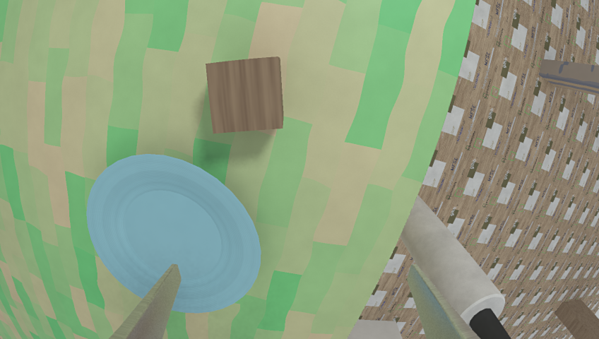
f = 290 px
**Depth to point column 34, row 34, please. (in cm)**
It's about 19.6 cm away.

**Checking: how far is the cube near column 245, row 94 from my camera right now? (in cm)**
It's about 18.9 cm away.

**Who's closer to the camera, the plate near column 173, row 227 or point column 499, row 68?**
The plate near column 173, row 227 is closer to the camera.

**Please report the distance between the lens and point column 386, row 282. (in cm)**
That's 148.6 cm.

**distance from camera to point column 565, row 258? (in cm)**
158.9 cm from the camera.

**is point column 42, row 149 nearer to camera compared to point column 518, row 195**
Yes

